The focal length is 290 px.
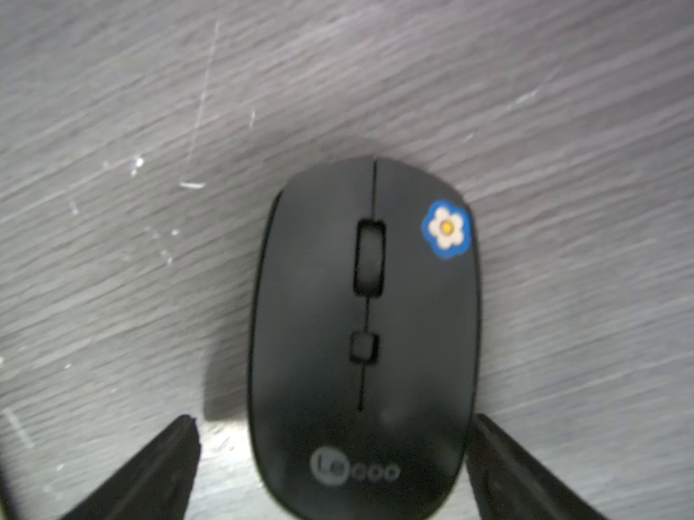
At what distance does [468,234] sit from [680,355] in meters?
0.082

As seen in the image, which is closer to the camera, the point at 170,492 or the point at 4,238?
the point at 170,492

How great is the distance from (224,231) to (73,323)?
6.2cm

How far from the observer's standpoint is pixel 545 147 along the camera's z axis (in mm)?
87

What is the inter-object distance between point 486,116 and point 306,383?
8.6 centimetres

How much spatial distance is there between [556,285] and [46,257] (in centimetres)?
16.6

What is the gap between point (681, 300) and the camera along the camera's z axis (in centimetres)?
9.3

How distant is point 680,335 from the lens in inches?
3.70

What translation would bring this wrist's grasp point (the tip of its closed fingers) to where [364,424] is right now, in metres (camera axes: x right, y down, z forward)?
(0.007, -0.013, -0.022)

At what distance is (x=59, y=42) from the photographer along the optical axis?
0.275 feet

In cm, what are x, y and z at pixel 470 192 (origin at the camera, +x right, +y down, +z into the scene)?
(3.7, -1.9, 8.9)

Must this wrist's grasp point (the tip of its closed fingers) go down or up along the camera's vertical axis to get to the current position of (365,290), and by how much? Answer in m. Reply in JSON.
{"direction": "up", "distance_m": 0.044}

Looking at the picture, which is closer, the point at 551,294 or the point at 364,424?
the point at 364,424

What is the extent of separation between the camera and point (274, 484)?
2.93 inches

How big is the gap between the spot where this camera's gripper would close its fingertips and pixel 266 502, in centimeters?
4.2

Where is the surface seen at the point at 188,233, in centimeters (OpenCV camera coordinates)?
(-5.1, -0.8, 9.2)

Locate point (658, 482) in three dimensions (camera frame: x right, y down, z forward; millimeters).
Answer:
(104, 69, 100)

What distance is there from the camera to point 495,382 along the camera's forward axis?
0.319ft

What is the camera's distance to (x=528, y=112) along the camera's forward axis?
0.283 feet

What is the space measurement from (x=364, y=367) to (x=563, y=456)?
8.3 centimetres

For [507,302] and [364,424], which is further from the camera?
[507,302]

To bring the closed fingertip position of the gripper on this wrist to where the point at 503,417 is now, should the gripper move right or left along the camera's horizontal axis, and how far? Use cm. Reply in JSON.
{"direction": "right", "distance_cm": 5.5}

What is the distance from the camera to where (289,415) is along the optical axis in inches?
2.88

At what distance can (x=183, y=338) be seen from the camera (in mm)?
97

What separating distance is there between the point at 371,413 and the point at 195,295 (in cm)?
6.5
